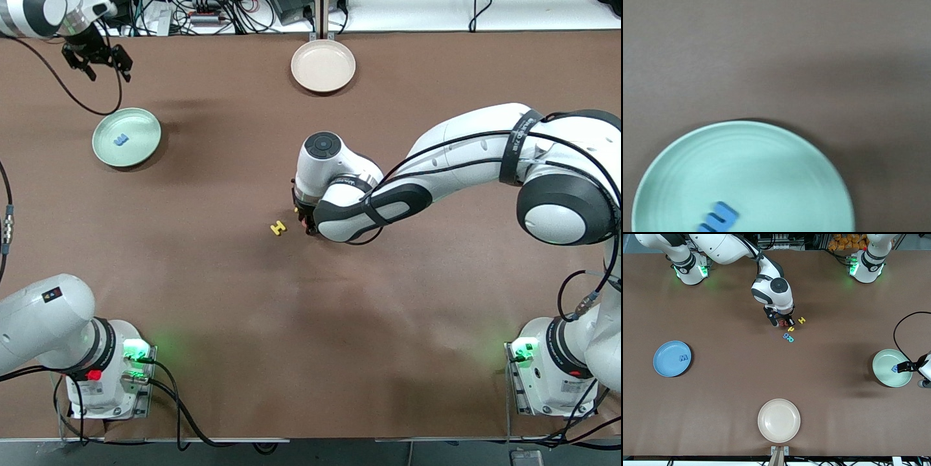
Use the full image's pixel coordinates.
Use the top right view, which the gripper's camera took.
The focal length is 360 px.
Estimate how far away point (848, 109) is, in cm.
33.2
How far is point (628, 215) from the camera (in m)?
0.35
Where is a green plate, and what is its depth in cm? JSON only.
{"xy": [831, 182], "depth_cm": 32.2}
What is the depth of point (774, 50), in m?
0.32
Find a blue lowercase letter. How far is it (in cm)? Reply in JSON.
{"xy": [718, 223], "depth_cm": 33.9}
